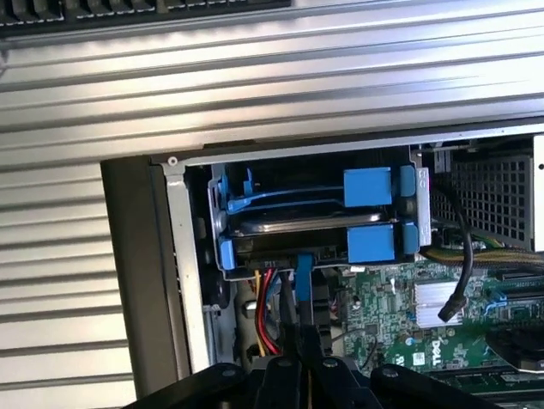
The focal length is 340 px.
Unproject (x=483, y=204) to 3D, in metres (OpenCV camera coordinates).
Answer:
(0.141, 0.000, 0.223)

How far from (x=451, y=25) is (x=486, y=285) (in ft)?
0.86

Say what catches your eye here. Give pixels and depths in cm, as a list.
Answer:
- grey metal disk [308, 225]: 19.9 cm

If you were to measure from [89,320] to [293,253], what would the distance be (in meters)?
0.30

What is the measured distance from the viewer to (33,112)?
0.35m

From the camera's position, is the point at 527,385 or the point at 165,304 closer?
the point at 165,304

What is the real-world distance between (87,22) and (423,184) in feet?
1.10

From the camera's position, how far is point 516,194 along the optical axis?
19.1 centimetres

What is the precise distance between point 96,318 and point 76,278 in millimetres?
49

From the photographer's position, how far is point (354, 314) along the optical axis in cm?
34.0

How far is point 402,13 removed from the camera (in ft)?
1.09

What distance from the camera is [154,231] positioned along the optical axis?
0.593ft

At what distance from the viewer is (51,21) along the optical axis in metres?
0.32

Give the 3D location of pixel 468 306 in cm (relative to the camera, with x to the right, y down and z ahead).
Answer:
(19.9, 10.3, 33.7)

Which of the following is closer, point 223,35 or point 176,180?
point 176,180

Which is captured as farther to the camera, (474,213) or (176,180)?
(474,213)

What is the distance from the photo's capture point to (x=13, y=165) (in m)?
0.36

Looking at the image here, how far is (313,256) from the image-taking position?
0.19 metres
